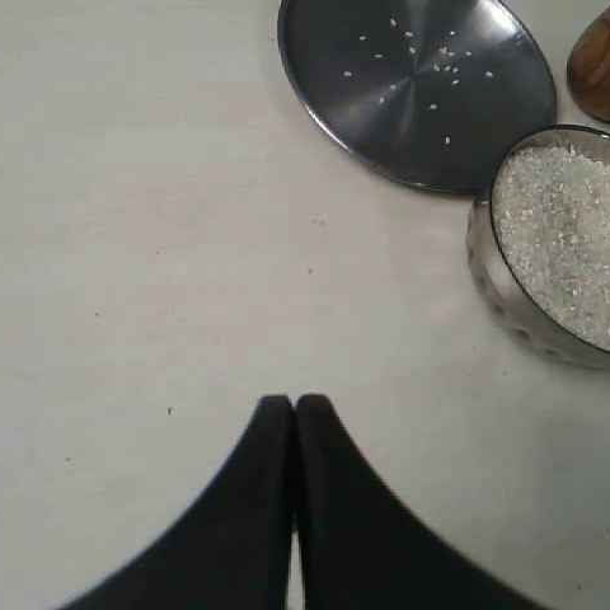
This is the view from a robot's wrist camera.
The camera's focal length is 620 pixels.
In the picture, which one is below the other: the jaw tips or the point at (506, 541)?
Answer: the point at (506, 541)
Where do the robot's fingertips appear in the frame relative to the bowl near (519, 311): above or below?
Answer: below
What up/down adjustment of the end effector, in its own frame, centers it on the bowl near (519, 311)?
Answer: down: 5.7 centimetres
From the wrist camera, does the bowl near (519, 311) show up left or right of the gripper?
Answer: right
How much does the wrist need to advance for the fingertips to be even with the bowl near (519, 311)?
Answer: approx. 19.2 centimetres
